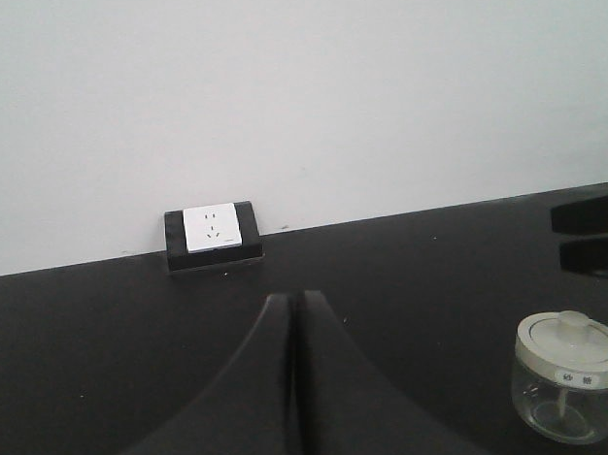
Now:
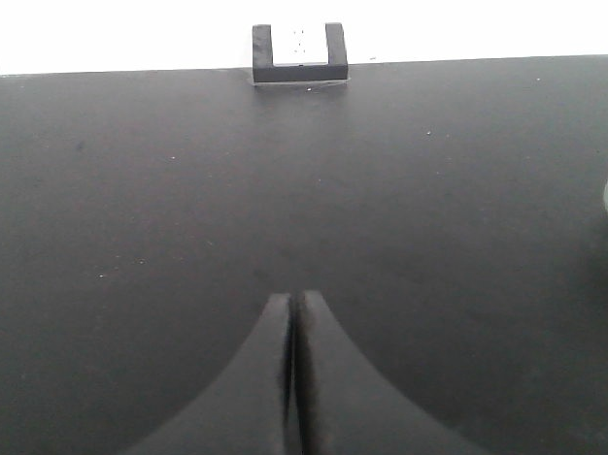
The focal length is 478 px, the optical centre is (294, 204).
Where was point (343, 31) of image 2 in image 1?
[253, 209]
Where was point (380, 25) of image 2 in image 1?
[287, 198]
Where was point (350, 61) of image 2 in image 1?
[263, 235]
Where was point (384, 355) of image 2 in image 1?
out of view
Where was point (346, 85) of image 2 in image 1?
[261, 262]
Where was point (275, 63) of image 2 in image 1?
[189, 250]
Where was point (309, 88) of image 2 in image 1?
[225, 272]
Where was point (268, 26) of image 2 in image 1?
[180, 212]
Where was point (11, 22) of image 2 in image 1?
out of view
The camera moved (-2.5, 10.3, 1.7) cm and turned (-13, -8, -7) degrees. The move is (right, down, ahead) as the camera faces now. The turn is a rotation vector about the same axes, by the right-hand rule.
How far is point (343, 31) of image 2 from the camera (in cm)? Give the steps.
Match in image 1: (253, 209)
Lens distortion: small
Corrected for the turn = (253, 209) rotated by (13, 8, 7) degrees = (326, 98)
Shift in y = 98 - 31 = 67 px
Pixels from centre = 98 - 204 = -106 px
Depth = (focal length * move down - pixels from centre * move ahead) / shift = (478 * 10.3 - (-106) * 1.7) / 67 = (4923.4 - (-180.2)) / 67 = 5103.6 / 67 = 76.2 cm
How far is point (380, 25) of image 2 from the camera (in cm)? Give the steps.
Match in image 1: (287, 198)
Lens distortion: small
Corrected for the turn = (287, 198) rotated by (13, 8, 7) degrees = (363, 90)
Shift in y = 90 - 25 = 65 px
Pixels from centre = 90 - 204 = -114 px
Depth = (focal length * move down - pixels from centre * move ahead) / shift = (478 * 10.3 - (-114) * 1.7) / 65 = (4923.4 - (-193.8)) / 65 = 5117.2 / 65 = 78.7 cm
